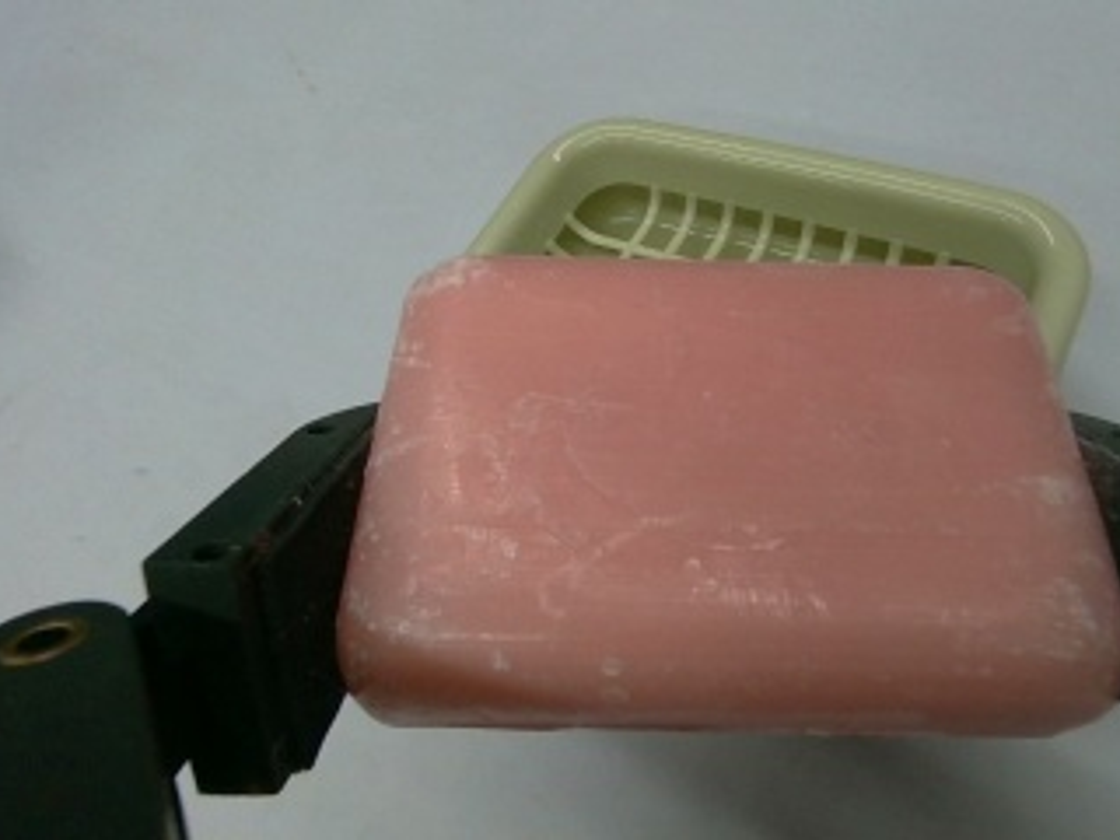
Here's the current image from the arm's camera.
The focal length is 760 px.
the pink soap bar width, estimated: 47 mm
more distant of the soap dish / the pink soap bar: The soap dish
max dimension of the pink soap bar: 69 mm
